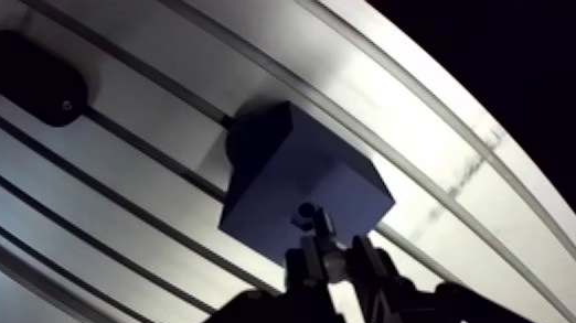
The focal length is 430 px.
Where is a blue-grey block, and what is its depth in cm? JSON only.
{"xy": [297, 168], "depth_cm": 22.8}
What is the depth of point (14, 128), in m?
0.298
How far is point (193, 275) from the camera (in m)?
0.349
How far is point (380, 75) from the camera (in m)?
0.269
